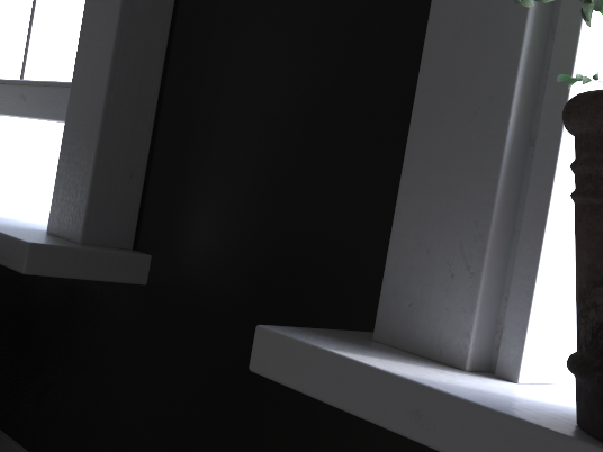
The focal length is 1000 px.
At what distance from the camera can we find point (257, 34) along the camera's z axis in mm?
1990

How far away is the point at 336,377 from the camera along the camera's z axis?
4.17ft

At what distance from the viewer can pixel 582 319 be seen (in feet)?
3.42

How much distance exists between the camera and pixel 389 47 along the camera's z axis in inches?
66.8

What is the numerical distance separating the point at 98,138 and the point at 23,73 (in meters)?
0.72

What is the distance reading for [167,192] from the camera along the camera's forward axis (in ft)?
7.16

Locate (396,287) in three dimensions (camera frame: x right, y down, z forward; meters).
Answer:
(0.13, 0.09, 1.43)

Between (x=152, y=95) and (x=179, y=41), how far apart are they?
0.44 feet

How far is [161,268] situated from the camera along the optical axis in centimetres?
216

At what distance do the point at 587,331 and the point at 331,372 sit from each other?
366 millimetres

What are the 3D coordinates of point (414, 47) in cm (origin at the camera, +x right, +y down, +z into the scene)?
(19, -29, 165)

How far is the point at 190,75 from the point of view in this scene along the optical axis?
7.09 ft

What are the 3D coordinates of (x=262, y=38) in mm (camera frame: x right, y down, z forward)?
(-78, -373, 1976)

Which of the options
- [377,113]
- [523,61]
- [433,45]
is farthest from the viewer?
[377,113]

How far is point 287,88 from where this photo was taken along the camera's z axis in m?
1.90

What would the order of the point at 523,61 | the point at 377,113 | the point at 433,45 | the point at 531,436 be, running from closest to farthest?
the point at 531,436 < the point at 523,61 < the point at 433,45 < the point at 377,113

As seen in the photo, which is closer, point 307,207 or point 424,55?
point 424,55

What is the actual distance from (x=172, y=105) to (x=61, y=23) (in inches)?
24.2

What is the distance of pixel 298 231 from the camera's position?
1.82 metres

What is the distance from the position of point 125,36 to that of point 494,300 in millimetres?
1172

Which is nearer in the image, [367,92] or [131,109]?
[367,92]

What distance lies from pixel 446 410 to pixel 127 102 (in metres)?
1.29

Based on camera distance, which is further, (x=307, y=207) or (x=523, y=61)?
(x=307, y=207)
